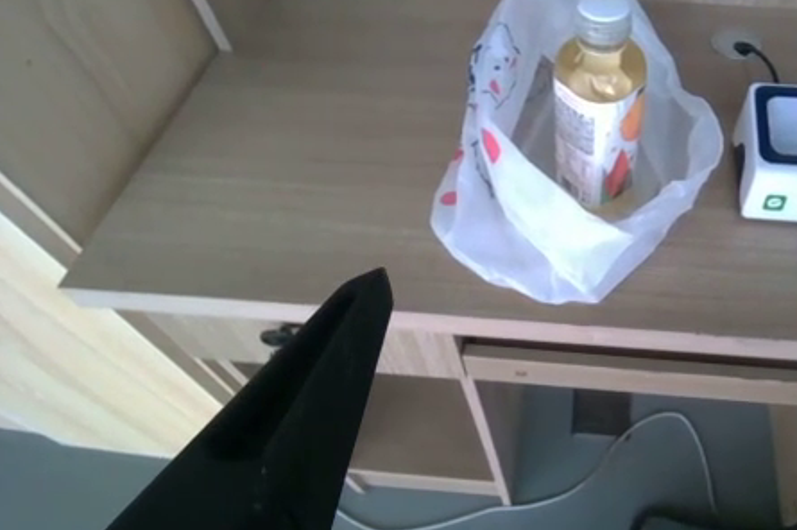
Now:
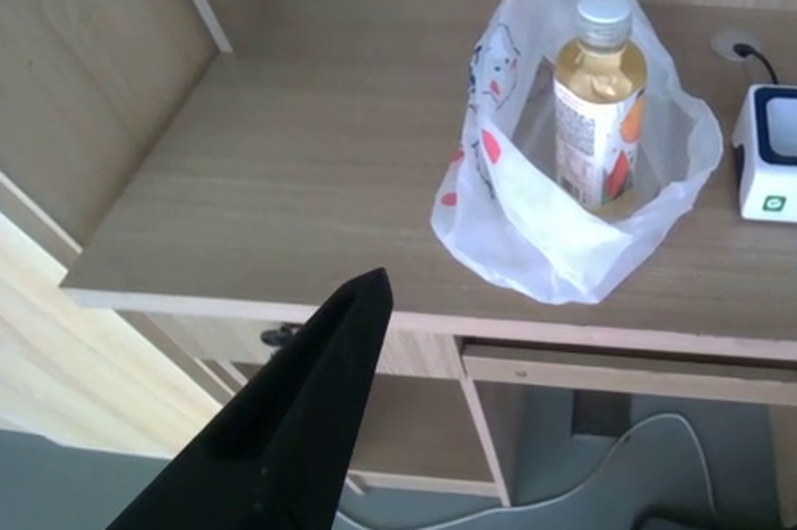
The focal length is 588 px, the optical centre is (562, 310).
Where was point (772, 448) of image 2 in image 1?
[773, 447]
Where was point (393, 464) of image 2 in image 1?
[393, 463]
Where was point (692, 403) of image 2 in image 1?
[692, 403]
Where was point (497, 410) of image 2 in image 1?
[496, 410]
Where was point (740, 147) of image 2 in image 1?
[741, 146]
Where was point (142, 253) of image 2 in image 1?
[141, 253]
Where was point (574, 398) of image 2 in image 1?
[574, 397]
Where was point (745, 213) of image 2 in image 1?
[746, 213]
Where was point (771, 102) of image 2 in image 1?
[771, 101]
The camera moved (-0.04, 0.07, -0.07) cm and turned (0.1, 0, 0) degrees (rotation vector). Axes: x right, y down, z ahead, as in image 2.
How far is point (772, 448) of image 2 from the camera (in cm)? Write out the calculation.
Same point in image 1: (773, 447)
Lens distortion: small
With the camera's turn undone = (773, 447) rotated by (-0.1, 0, 0) degrees = (773, 448)
Shift in x = 773 - 772 = 1 px, too small to triangulate
Estimated depth ≈ 112.7 cm
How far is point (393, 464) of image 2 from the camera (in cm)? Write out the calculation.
Same point in image 1: (393, 463)
Lens distortion: small
With the camera's turn undone = (393, 463) rotated by (-0.1, 0, 0) degrees = (393, 464)
Shift in x = 393 - 393 = 0 px, too small to triangulate
Estimated depth ≈ 100.4 cm
